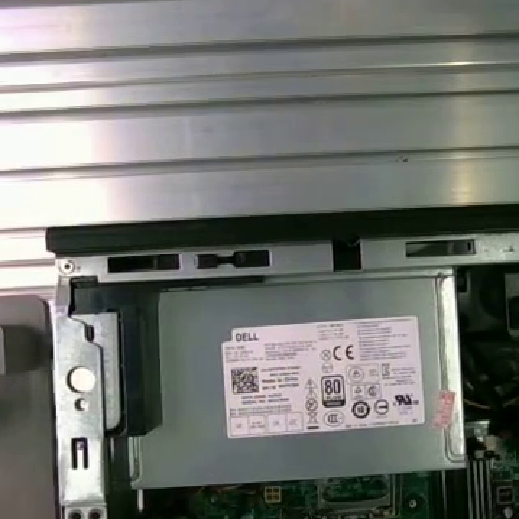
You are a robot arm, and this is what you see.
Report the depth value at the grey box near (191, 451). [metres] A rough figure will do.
approximately 0.22 m
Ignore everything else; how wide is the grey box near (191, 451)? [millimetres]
approximately 75 mm
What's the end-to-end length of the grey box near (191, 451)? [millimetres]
approximately 115 mm
